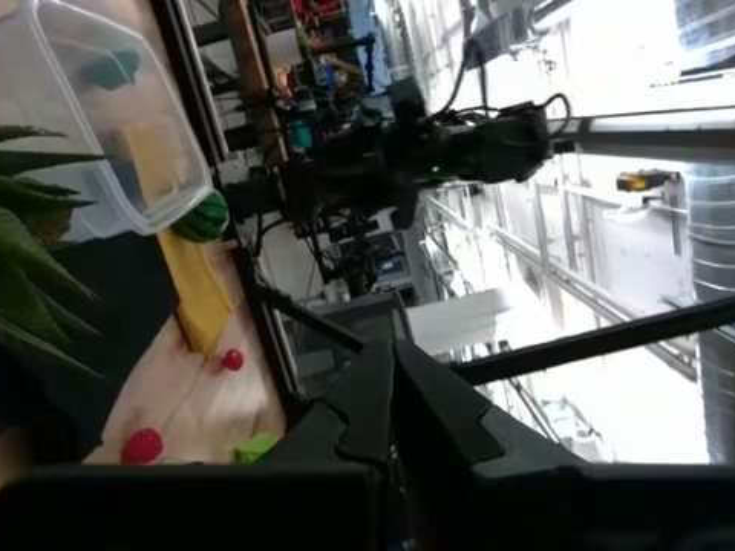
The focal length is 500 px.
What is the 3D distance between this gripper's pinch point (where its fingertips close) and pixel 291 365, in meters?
0.809

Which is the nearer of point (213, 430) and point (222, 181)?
point (213, 430)

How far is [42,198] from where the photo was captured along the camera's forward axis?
147mm

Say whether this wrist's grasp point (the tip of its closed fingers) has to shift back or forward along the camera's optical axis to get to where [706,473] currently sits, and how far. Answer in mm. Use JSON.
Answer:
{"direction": "back", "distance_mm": 74}

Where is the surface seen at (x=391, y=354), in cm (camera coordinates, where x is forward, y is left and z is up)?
(9.7, -0.5, -1.5)

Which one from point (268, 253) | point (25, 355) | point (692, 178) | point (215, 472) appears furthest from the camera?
point (692, 178)

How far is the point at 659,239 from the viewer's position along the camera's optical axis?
3765 millimetres

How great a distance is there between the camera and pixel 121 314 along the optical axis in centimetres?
36.0

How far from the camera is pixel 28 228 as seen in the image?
149 mm

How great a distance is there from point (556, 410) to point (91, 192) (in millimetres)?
4989

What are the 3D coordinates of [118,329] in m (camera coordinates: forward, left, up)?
(0.349, 0.178, -0.039)

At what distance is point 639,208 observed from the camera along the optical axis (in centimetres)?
384.8

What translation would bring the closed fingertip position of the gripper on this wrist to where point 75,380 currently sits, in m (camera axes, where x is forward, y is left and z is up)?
(0.168, 0.174, -0.040)

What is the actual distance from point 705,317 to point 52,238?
932 mm

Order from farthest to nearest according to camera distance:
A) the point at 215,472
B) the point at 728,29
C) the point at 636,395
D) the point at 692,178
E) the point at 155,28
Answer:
the point at 636,395, the point at 692,178, the point at 728,29, the point at 155,28, the point at 215,472

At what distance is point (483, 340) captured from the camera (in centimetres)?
426.1

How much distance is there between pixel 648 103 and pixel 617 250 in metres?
1.569

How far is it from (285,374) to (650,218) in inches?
150.46

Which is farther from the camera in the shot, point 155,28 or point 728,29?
point 728,29

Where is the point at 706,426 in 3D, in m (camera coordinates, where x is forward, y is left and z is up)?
(3.228, -2.186, -0.974)

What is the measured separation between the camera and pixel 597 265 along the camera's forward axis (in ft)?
14.667

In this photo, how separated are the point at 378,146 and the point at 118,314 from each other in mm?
355

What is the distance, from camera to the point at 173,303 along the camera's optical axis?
0.459 m

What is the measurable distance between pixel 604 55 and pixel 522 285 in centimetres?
218.7

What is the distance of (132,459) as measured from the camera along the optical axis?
34.6cm

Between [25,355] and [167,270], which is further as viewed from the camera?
[167,270]

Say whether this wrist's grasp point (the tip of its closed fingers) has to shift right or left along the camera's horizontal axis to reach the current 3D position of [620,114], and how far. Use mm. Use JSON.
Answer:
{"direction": "right", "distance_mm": 1433}
